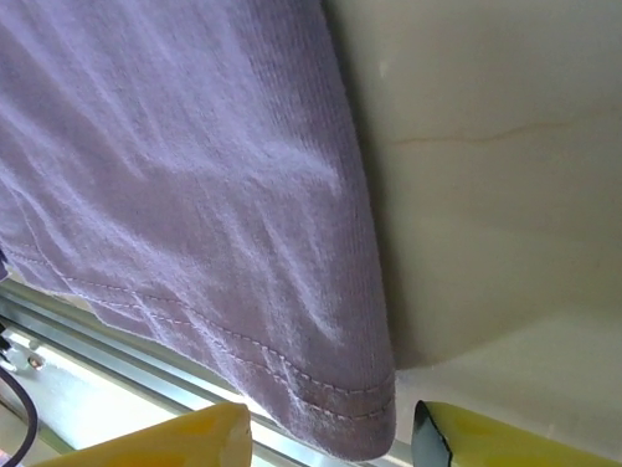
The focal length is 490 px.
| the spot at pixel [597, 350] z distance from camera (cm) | 7.2 |
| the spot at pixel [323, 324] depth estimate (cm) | 8.8 |
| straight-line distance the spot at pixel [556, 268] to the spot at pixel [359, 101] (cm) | 3.6 |
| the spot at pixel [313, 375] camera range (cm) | 9.6 |
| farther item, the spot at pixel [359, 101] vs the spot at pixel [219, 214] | spot at pixel [219, 214] |
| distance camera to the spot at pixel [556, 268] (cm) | 6.6 |
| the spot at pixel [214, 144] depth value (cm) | 8.0 |
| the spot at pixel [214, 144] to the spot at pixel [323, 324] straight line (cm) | 3.6 |
